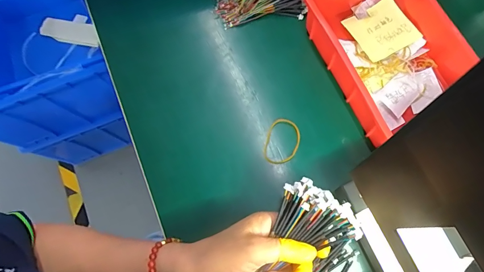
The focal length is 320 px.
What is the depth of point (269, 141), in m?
0.369
